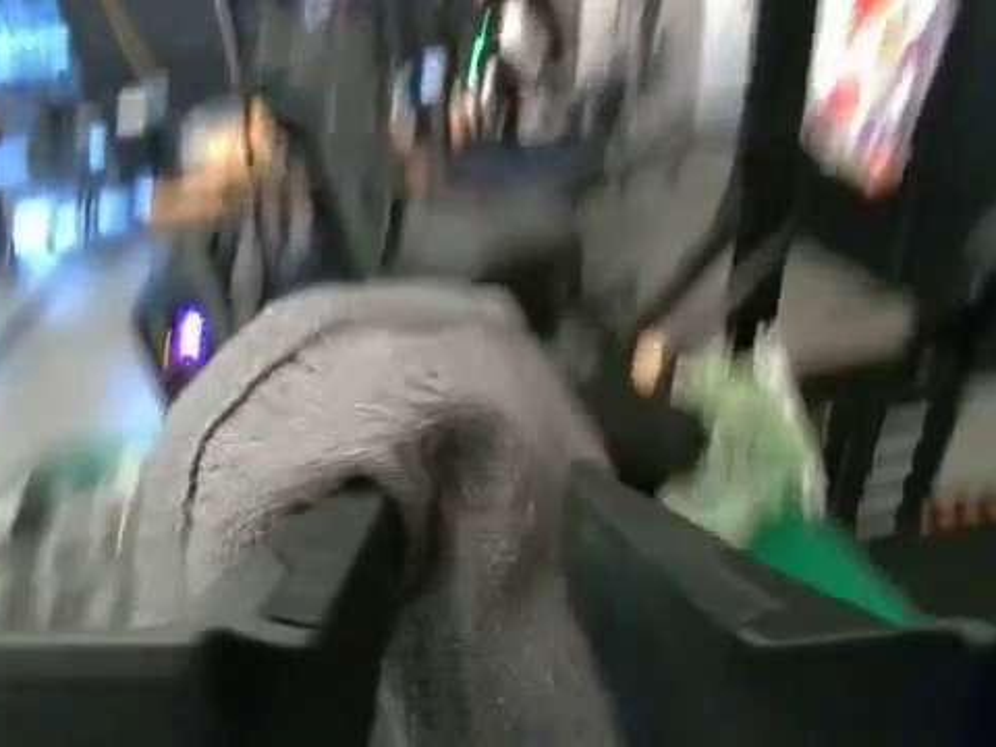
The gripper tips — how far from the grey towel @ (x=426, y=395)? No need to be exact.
2 centimeters
